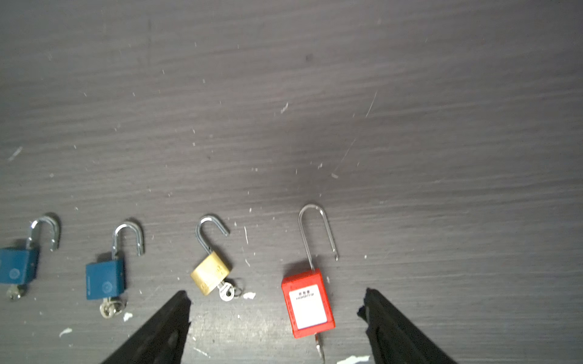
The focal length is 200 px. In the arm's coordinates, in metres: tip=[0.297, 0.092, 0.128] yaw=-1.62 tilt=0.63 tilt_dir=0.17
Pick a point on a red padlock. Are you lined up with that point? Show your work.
Red padlock: pixel (302, 287)
Where the gripper would land if lowered straight down: (294, 253)
Gap right in the picture ~ 0.008 m
Gap up in the picture ~ -0.025 m
Picture right, in the arm's axes = (cos(yaw), sin(yaw)) = (cos(-1.62), sin(-1.62)) = (-0.049, -0.999)
Picture up, in the arm's axes = (-sin(yaw), cos(yaw)) = (0.999, -0.049)
Move = gap right * picture right + gap up * picture up = 0.008 * (-0.049, -0.999) + (-0.025) * (0.999, -0.049) = (-0.025, -0.007) m
New position = tip + move = (0.297, 0.092) + (-0.025, -0.007) = (0.272, 0.085) m
Distance to move = sqrt((-0.025)**2 + (-0.007)**2) = 0.026 m
Lined up (within 0.02 m)? 0.026 >= 0.02, so no
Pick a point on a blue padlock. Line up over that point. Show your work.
Blue padlock: pixel (104, 273)
Where the gripper would land if lowered straight down: (294, 253)
Gap right in the picture ~ -0.198 m
Gap up in the picture ~ -0.018 m
Picture right, in the arm's axes = (cos(yaw), sin(yaw)) = (cos(-1.62), sin(-1.62)) = (-0.049, -0.999)
Picture up, in the arm's axes = (-sin(yaw), cos(yaw)) = (0.999, -0.049)
Move = gap right * picture right + gap up * picture up = -0.198 * (-0.049, -0.999) + (-0.018) * (0.999, -0.049) = (-0.008, 0.199) m
New position = tip + move = (0.297, 0.092) + (-0.008, 0.199) = (0.289, 0.291) m
Distance to move = sqrt((-0.008)**2 + 0.199**2) = 0.199 m
Lined up to begin with (within 0.02 m)? 0.199 >= 0.02, so no
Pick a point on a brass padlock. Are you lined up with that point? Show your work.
Brass padlock: pixel (209, 274)
Where the gripper would land if lowered straight down: (294, 253)
Gap right in the picture ~ -0.085 m
Gap up in the picture ~ -0.018 m
Picture right, in the arm's axes = (cos(yaw), sin(yaw)) = (cos(-1.62), sin(-1.62)) = (-0.049, -0.999)
Picture up, in the arm's axes = (-sin(yaw), cos(yaw)) = (0.999, -0.049)
Move = gap right * picture right + gap up * picture up = -0.085 * (-0.049, -0.999) + (-0.018) * (0.999, -0.049) = (-0.014, 0.086) m
New position = tip + move = (0.297, 0.092) + (-0.014, 0.086) = (0.283, 0.178) m
Distance to move = sqrt((-0.014)**2 + 0.086**2) = 0.087 m
Lined up (within 0.02 m)? 0.087 >= 0.02, so no
